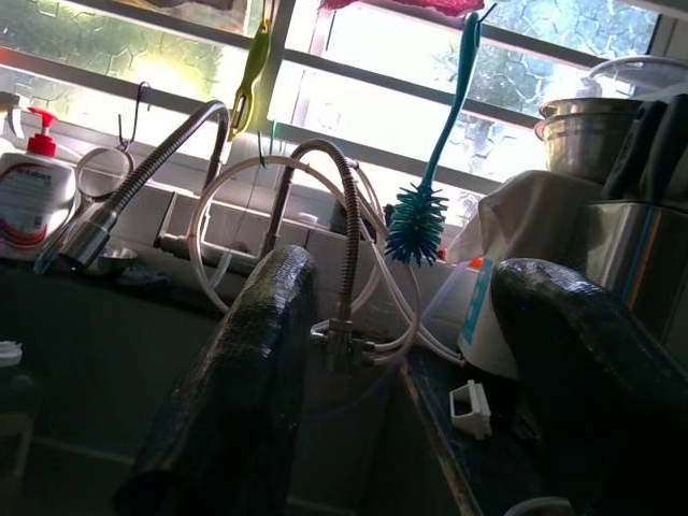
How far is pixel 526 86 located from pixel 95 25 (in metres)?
0.639

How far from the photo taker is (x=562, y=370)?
7.1cm

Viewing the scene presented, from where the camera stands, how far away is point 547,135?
515mm

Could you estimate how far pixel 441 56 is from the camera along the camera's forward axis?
61.1 cm

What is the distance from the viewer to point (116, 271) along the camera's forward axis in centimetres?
54.6

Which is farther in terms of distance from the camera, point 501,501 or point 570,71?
point 570,71

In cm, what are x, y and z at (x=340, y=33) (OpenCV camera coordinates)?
(-0.6, -31.3, 60.7)

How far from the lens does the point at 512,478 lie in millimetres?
325

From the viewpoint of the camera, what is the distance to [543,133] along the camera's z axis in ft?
1.718

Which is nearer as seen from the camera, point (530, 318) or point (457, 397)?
point (530, 318)

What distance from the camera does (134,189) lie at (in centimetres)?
36.4

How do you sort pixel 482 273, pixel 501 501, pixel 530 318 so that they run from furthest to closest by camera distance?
pixel 482 273
pixel 501 501
pixel 530 318

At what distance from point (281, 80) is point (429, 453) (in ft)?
1.679

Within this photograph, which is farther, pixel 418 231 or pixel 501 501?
pixel 418 231

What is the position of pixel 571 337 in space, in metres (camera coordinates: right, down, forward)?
(0.037, 0.014, 0.068)

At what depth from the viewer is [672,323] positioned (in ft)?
1.164

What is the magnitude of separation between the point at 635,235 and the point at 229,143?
47.5 centimetres

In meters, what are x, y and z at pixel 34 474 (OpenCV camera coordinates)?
(-0.373, 0.268, 0.509)

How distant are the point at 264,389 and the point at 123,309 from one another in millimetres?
559

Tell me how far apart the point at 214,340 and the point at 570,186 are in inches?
18.73

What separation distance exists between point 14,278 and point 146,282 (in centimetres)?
16.5

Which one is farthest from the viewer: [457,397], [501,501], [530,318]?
[457,397]

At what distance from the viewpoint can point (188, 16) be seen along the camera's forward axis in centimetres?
58.9
